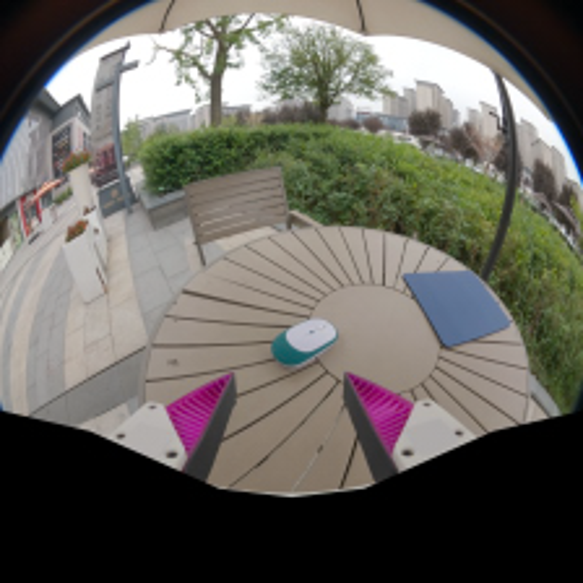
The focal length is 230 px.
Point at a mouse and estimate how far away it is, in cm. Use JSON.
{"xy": [300, 344], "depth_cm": 30.5}
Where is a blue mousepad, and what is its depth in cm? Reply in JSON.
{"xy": [459, 305], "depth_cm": 38.3}
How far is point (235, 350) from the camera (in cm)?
33.1
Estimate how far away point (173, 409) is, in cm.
9.5
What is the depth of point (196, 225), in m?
0.892
